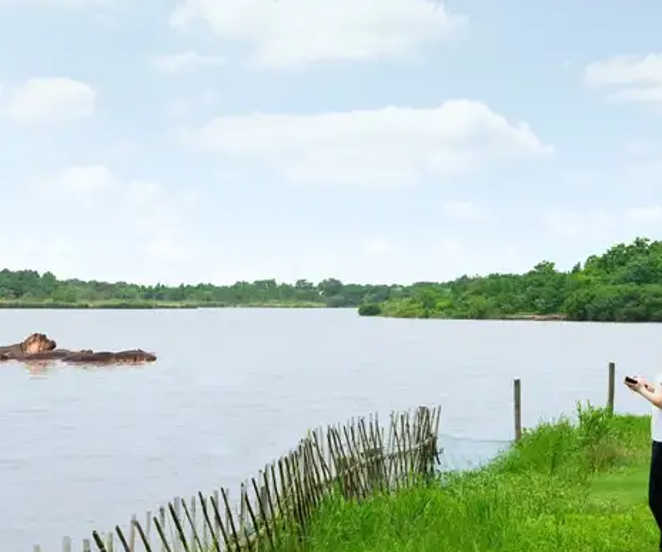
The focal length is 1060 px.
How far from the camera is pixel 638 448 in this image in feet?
56.5

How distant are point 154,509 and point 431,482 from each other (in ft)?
23.4

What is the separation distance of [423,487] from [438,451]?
5.06 metres

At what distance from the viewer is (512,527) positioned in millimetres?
9686

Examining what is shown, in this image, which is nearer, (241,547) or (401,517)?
(241,547)

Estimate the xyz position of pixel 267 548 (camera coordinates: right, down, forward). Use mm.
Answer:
(-533, 2294, 8929)

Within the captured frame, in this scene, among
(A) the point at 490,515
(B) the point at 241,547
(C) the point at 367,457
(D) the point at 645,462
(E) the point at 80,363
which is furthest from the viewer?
(E) the point at 80,363

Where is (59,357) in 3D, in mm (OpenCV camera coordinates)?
(-16542, 4965, 64985)

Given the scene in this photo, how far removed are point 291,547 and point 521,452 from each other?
8233 millimetres

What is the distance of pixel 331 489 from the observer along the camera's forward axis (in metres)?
11.0

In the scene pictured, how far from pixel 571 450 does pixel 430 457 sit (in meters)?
2.31

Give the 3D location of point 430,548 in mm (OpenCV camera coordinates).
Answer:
(825, 2266, 8776)

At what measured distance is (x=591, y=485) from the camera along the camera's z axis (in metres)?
13.7

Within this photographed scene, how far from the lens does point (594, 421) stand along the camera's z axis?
54.6 ft

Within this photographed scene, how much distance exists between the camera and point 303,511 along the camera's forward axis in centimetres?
1001

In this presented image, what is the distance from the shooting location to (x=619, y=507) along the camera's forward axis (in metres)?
11.5

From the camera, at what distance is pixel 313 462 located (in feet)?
34.0

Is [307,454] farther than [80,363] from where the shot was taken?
No

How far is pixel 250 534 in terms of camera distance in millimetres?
8878

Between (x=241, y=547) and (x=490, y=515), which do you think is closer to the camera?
(x=241, y=547)

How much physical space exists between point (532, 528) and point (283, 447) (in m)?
18.8

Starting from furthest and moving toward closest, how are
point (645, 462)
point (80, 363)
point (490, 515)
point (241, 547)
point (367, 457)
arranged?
point (80, 363), point (645, 462), point (367, 457), point (490, 515), point (241, 547)

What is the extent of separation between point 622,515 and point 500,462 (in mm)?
6703
